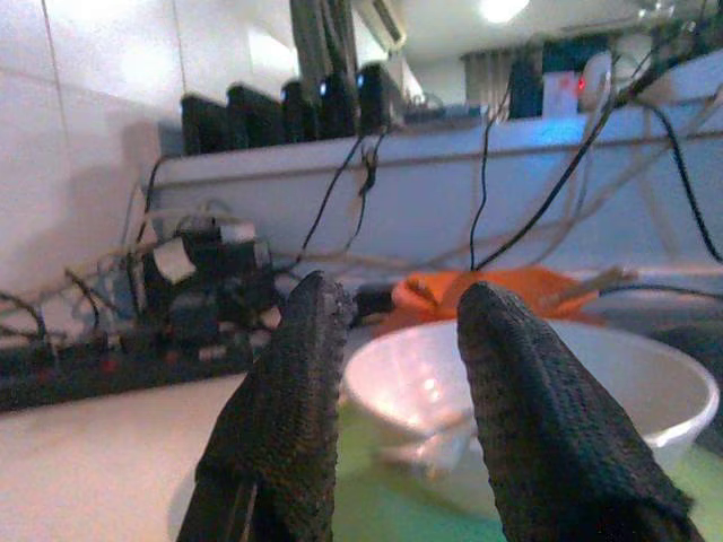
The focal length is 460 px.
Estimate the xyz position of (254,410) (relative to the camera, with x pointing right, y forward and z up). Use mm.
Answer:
(-15, 63, -19)

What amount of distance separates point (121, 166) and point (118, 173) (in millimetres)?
14

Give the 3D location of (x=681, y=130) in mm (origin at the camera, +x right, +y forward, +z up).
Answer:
(369, 509, 168)

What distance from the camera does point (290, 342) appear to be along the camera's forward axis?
7.4cm

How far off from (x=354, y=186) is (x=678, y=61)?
416mm

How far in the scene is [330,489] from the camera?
0.207 ft

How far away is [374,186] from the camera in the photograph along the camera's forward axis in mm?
638

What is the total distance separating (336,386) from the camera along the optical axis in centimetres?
7.2

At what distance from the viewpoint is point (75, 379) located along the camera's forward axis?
41.9cm

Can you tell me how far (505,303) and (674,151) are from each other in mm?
510

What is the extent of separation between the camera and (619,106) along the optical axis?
534mm

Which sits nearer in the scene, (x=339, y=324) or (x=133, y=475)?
(x=339, y=324)

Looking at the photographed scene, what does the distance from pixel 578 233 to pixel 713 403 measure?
454 millimetres

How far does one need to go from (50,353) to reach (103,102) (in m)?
0.42

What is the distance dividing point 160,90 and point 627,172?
2.451 feet

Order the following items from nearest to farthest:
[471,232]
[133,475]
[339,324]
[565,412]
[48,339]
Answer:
1. [565,412]
2. [339,324]
3. [133,475]
4. [48,339]
5. [471,232]

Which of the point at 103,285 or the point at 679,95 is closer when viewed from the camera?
the point at 679,95

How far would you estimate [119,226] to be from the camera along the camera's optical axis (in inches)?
26.96

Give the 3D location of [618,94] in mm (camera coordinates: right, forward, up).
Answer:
(320, 549, 225)

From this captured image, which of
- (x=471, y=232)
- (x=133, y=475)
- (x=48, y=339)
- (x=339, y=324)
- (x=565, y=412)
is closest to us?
(x=565, y=412)

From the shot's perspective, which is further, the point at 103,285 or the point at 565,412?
the point at 103,285

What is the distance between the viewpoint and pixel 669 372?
8.41 inches

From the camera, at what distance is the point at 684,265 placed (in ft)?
1.80
